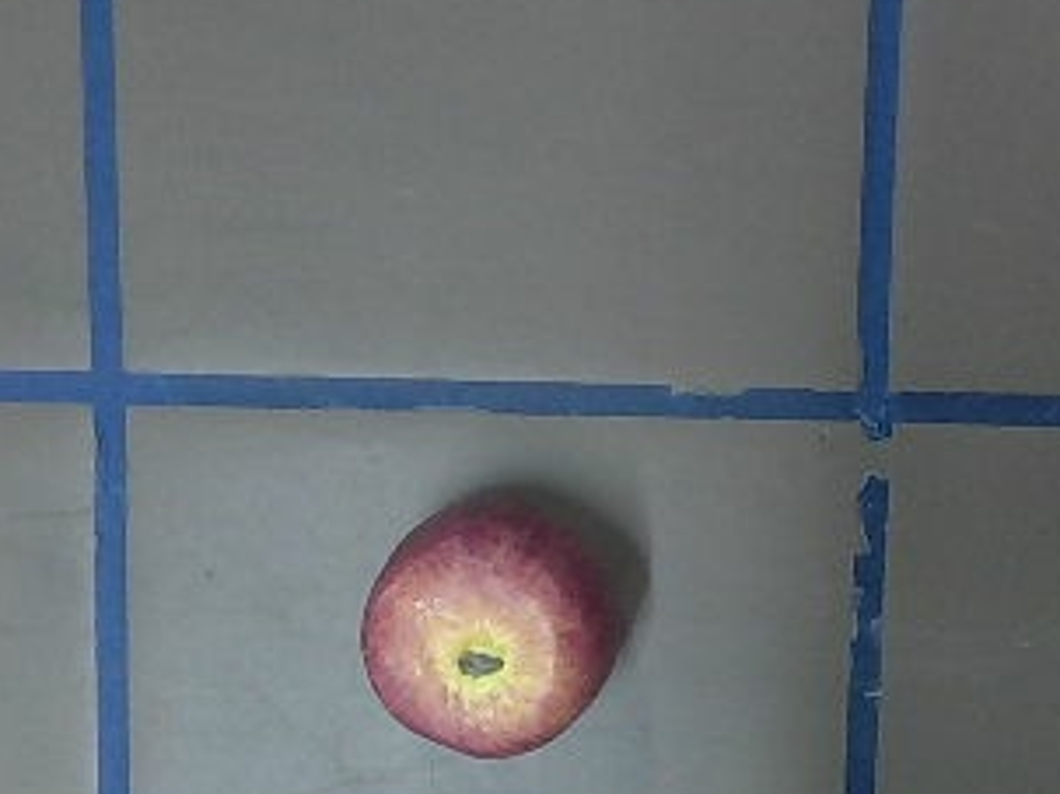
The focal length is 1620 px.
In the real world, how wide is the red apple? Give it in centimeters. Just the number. 6.8
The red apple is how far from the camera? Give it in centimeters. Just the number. 45.2
